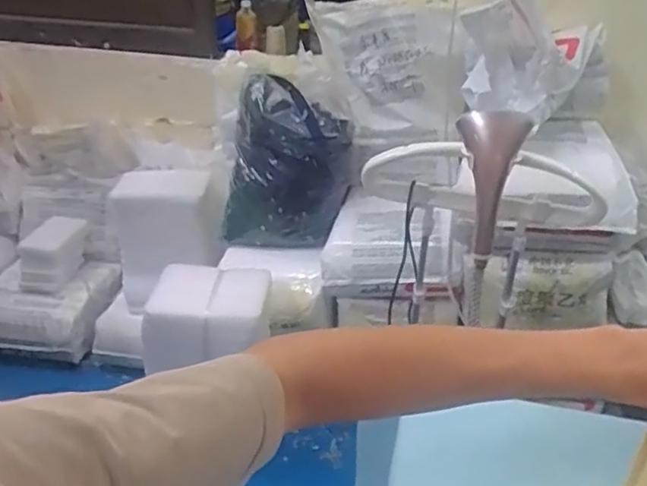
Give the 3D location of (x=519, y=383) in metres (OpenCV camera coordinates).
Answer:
(0.141, 0.102, 0.438)

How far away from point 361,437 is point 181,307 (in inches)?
26.16

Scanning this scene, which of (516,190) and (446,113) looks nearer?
(516,190)

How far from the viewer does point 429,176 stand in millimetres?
1723

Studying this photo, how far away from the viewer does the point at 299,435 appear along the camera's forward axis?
1.687 meters

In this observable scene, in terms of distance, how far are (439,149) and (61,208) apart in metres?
1.472

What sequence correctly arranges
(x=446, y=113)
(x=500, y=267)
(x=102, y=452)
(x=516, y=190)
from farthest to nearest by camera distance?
(x=446, y=113)
(x=500, y=267)
(x=516, y=190)
(x=102, y=452)

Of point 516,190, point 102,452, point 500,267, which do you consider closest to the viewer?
point 102,452

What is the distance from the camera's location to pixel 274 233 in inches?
65.70

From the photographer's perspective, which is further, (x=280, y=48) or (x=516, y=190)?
(x=280, y=48)

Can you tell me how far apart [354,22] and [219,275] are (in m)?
0.777

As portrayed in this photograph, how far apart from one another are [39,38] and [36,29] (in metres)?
0.028

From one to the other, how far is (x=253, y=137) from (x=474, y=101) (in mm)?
570

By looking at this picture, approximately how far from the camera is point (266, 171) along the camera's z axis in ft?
5.367

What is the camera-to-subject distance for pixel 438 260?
1.526 m

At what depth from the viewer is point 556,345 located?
437 mm

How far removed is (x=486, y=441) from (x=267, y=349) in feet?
1.106

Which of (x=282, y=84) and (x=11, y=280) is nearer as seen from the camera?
(x=282, y=84)

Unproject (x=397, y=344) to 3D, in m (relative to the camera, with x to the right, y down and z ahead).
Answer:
(0.053, 0.073, 0.435)

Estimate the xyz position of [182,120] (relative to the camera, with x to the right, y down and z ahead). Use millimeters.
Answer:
(-474, -412, 2042)

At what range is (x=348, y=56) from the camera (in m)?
1.748

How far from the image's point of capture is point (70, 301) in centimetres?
194.8

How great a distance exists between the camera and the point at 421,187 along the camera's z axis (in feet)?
3.813
